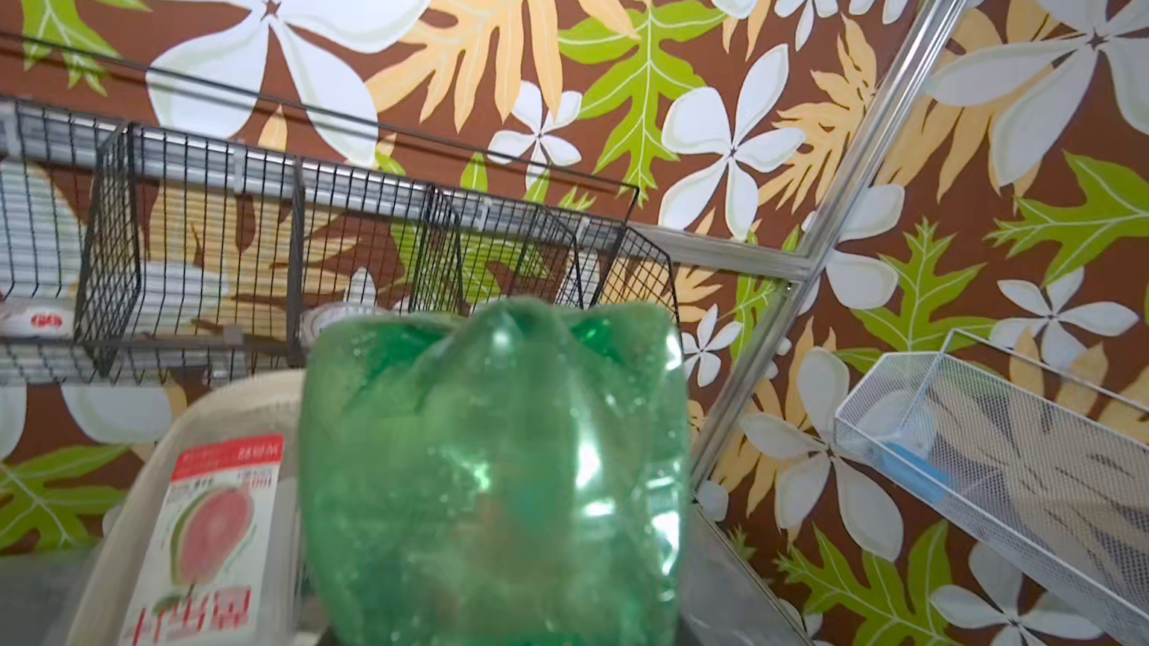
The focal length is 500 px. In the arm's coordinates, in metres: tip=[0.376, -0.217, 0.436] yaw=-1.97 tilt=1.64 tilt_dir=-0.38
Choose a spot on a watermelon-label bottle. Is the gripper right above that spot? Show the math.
Watermelon-label bottle: at (210, 542)
Spot straight below the gripper: (505, 593)
Error right in the image ≈ -0.095 m
Error up in the image ≈ 0.098 m
Image right, in the arm's axes = (cos(yaw), sin(yaw)) = (cos(-1.97), sin(-1.97)) = (-0.389, -0.921)
Image up, in the arm's axes = (-sin(yaw), cos(yaw)) = (0.921, -0.389)
Move = error right * image right + error up * image up = -0.095 * (-0.389, -0.921) + 0.098 * (0.921, -0.389) = (0.127, 0.049) m
Goal = tip + move = (0.376, -0.217) + (0.127, 0.049) = (0.503, -0.168) m
Distance to move = sqrt(0.127^2 + 0.049^2) = 0.136 m
Lined up (within 0.02 m)? 0.136 >= 0.02, so no
